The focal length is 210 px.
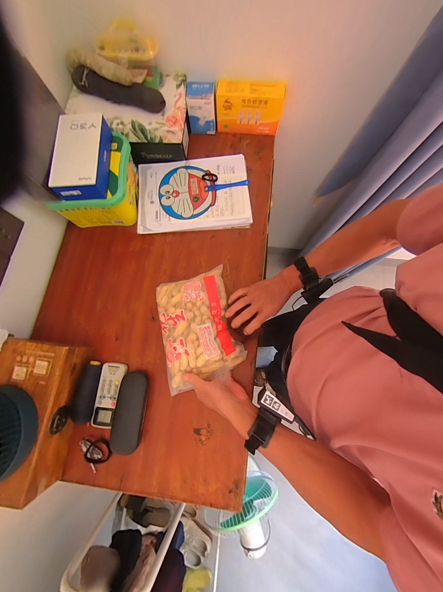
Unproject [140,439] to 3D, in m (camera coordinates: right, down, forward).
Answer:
(-0.172, 0.305, 0.452)

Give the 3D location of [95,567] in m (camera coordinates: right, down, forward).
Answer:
(-0.304, 0.651, 0.510)

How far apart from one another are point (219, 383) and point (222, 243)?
0.34 m

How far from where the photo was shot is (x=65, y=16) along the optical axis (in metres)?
0.54

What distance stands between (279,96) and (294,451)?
79.2 centimetres

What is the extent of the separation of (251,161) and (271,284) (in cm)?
39.0

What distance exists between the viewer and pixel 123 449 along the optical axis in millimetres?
431

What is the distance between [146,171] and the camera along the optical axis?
0.59 meters

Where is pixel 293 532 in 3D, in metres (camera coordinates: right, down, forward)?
(0.392, 1.295, 1.164)

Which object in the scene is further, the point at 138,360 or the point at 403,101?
the point at 403,101

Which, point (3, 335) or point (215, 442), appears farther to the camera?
point (215, 442)

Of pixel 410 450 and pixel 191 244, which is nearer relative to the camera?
pixel 410 450

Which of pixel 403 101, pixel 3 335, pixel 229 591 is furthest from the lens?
pixel 229 591

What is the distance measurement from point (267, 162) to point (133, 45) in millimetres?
395

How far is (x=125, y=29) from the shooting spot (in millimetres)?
447

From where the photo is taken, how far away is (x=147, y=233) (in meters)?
0.56

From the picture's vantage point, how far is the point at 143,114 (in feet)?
1.72

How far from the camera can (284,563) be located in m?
1.13

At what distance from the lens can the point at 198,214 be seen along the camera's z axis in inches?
22.28

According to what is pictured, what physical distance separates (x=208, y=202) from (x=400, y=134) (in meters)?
0.48

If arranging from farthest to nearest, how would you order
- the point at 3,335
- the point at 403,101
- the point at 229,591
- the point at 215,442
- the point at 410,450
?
the point at 229,591 > the point at 403,101 > the point at 215,442 > the point at 3,335 > the point at 410,450

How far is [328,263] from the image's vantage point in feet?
1.43

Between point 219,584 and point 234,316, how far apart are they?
152.3 centimetres
